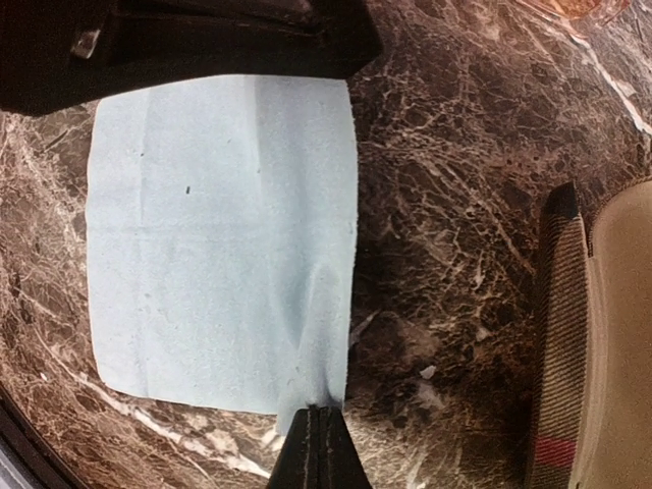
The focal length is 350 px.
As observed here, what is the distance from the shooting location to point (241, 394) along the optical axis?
0.409 ft

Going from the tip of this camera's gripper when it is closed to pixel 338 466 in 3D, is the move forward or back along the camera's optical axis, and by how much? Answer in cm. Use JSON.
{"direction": "back", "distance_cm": 3.0}

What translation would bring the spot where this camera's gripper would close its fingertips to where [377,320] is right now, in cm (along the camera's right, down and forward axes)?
(2.1, -2.5, 2.7)

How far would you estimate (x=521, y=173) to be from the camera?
0.115m

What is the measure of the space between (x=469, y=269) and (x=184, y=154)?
115 mm

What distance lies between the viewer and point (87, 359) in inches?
5.18

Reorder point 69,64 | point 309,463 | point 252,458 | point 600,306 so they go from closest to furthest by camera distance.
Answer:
1. point 69,64
2. point 309,463
3. point 600,306
4. point 252,458

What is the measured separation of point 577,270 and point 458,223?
0.055 meters

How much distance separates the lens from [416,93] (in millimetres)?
118

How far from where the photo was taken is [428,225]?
119mm

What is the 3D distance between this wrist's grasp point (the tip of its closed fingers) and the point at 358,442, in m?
0.041

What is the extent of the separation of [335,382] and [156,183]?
0.099 meters

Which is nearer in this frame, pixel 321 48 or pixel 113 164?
pixel 321 48

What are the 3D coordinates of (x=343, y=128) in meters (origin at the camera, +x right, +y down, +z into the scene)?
(0.009, -0.039, 0.112)

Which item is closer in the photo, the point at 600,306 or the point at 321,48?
the point at 321,48

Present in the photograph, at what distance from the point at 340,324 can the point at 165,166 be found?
89mm

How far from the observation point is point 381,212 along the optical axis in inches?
4.73

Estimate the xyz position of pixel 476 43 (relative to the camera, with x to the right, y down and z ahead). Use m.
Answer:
(0.065, -0.082, 0.116)

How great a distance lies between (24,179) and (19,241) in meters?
0.032

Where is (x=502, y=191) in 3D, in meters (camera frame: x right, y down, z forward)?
(0.069, -0.020, 0.116)

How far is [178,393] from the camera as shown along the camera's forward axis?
127 millimetres

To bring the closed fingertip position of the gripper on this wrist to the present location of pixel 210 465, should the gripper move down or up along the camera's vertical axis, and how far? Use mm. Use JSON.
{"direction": "down", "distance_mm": 44}

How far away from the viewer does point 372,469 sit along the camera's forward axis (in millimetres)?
121

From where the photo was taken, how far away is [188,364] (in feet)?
0.416

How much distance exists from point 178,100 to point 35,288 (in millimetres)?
117

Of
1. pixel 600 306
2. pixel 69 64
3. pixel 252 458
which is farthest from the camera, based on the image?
pixel 252 458
